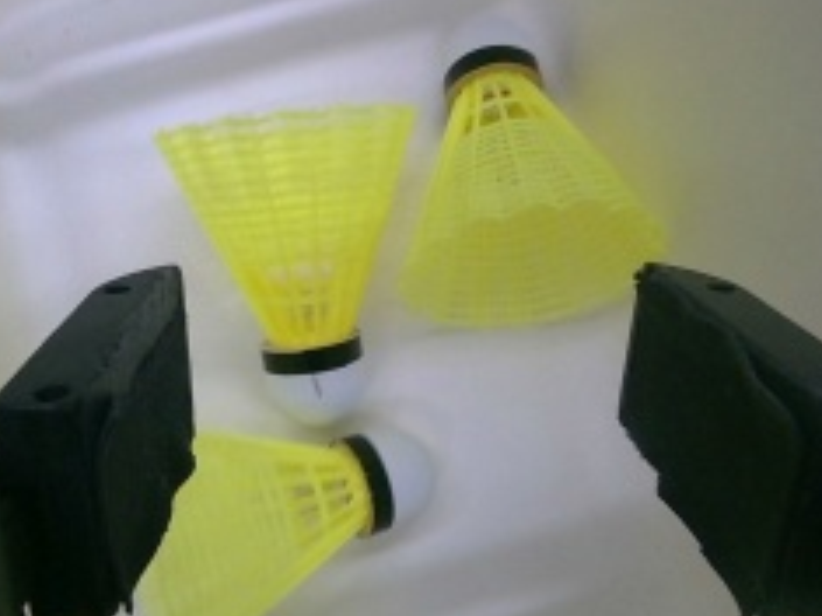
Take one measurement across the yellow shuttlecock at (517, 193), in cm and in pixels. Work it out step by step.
Real size ~ 5.8 cm
Endpoints: (434, 174), (659, 226)
Size in the image = sqrt((659 - 434)**2 + (226 - 174)**2) = 231 px
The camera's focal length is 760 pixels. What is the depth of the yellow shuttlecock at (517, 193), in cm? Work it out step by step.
Distance = focal length * real size / size in the image = 760 * 5.8 / 231 = 19.1 cm
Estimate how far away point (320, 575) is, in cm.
21.4
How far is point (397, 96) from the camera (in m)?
0.22
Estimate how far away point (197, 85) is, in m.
0.22
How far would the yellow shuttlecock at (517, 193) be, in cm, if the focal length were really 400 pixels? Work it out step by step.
Distance = focal length * real size / size in the image = 400 * 5.8 / 231 = 10.0 cm
